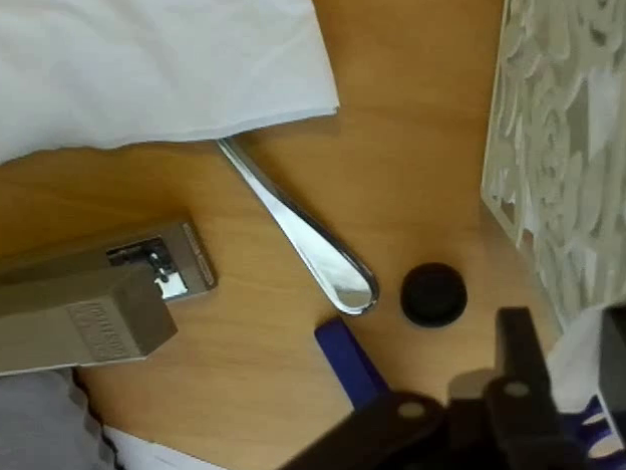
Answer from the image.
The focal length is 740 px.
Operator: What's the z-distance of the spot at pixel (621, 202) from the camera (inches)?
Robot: 6.2 in.
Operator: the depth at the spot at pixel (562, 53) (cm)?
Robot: 19.7 cm.
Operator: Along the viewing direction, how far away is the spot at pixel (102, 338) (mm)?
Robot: 293 mm.
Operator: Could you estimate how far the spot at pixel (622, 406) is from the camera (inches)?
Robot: 5.6 in.
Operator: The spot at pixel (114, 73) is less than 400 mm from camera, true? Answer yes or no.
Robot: Yes.
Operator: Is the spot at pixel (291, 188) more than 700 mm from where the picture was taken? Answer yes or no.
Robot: No.
